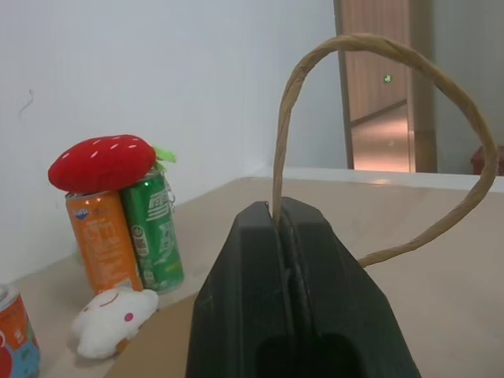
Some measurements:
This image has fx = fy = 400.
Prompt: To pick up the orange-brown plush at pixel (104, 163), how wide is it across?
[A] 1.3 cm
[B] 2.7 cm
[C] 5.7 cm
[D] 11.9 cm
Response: [C] 5.7 cm

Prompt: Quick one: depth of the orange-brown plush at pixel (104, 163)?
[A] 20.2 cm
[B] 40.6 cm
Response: [B] 40.6 cm

